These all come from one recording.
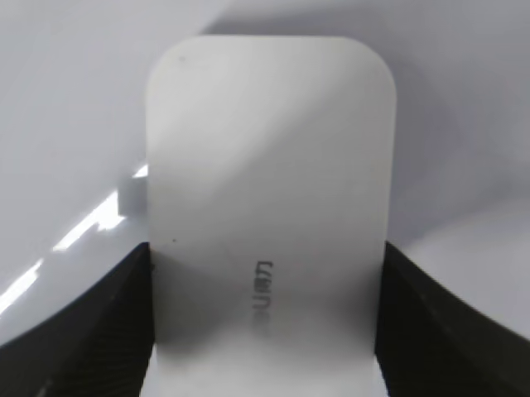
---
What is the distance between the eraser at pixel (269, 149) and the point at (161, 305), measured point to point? 5.1 centimetres
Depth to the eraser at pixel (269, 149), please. 10.1 centimetres
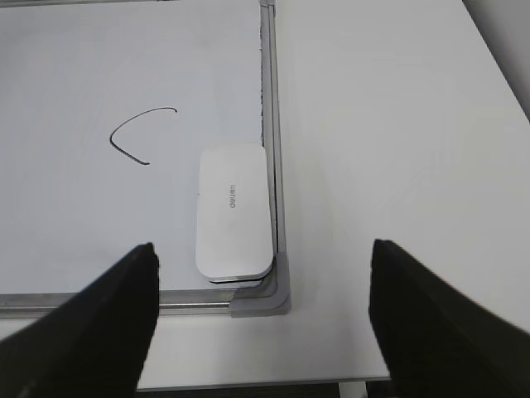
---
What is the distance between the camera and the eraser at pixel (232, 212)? 34.2 centimetres
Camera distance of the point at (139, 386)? 29.8 centimetres
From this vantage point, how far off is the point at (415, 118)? 43.5 centimetres
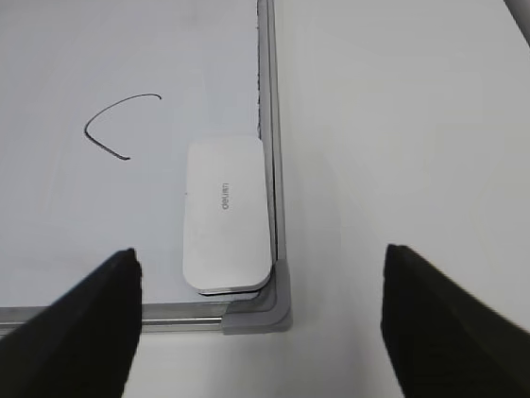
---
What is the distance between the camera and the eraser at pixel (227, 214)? 34.1 centimetres
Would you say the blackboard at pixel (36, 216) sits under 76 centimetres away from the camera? yes
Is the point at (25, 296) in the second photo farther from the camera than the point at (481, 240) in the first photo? yes
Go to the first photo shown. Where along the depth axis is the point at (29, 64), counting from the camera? 12.6 centimetres
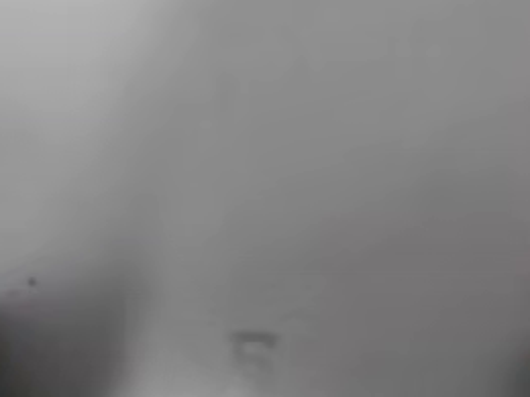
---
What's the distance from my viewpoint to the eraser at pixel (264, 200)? 10.6 centimetres
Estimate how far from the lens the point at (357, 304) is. 10.8 centimetres
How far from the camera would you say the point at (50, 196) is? 10.7 centimetres
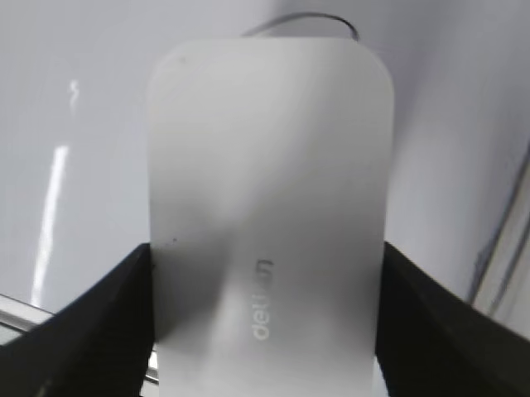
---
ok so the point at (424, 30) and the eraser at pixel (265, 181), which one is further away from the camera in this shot the point at (424, 30)
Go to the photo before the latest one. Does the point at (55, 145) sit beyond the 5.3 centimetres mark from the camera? yes
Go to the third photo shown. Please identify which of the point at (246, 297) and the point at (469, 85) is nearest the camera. the point at (246, 297)
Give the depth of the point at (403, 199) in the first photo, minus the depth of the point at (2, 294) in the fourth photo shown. 3.2 centimetres
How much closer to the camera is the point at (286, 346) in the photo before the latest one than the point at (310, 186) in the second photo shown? 28.1 centimetres
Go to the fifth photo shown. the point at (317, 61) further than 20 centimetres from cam no
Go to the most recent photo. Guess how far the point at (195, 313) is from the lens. 11.1 centimetres
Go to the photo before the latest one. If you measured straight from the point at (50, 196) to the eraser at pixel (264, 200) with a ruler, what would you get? 2.3 centimetres
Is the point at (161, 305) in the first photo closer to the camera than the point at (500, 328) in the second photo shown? no
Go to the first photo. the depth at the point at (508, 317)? 15.7 centimetres
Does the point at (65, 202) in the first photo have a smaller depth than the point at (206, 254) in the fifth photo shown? no
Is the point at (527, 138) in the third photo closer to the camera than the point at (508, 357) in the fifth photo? no
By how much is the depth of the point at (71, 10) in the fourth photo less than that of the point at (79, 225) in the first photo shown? 3.4 centimetres
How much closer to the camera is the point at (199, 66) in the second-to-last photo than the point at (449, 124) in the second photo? 32.5 centimetres
